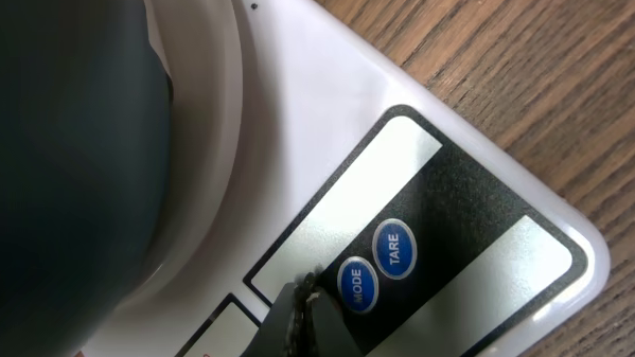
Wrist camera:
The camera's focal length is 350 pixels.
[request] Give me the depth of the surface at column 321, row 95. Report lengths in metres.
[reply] 0.092
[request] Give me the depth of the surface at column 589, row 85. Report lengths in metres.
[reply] 0.087
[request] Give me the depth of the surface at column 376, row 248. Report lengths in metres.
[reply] 0.090
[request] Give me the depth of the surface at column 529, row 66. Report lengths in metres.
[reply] 0.092
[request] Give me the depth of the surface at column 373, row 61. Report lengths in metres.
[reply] 0.087
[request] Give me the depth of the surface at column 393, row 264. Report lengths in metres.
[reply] 0.089
